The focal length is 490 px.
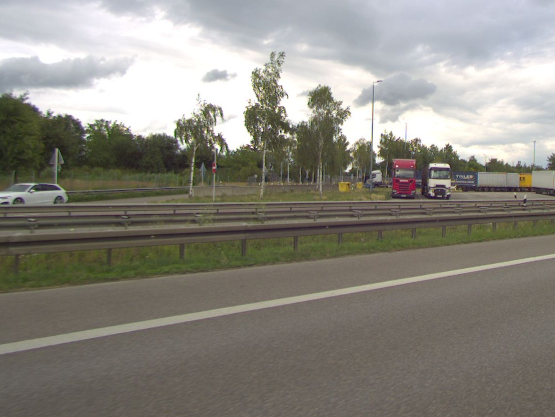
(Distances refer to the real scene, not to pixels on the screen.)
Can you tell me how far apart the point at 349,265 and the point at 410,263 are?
124cm

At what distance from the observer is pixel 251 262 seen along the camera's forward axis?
31.7 ft

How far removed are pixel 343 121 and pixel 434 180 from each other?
1548 cm

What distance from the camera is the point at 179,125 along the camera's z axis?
112 feet

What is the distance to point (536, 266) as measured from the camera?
8942 millimetres

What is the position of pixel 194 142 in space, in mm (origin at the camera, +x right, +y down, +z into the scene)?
(-5764, -4558, 35888)

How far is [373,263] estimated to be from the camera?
9.52m

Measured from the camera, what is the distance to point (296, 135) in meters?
41.2

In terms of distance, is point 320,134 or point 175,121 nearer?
point 175,121

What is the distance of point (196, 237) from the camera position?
31.4ft

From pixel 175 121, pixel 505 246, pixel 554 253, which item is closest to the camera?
pixel 554 253

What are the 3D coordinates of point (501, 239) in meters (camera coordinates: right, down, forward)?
(6.57, 0.89, 13.65)

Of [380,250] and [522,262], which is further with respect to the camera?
[380,250]

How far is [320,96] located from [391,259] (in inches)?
1262

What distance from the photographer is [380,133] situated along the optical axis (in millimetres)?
77220

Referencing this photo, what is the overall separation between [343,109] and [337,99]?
3.55ft

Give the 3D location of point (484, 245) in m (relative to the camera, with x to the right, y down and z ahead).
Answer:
(5.37, 0.94, 12.11)

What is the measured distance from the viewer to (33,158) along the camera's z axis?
42.0 m

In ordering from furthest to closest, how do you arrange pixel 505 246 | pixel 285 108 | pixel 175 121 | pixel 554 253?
pixel 285 108
pixel 175 121
pixel 505 246
pixel 554 253

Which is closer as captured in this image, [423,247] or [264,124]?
[423,247]

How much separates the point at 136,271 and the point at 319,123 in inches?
1367

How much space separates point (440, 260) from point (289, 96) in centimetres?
3049

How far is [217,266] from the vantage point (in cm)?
929
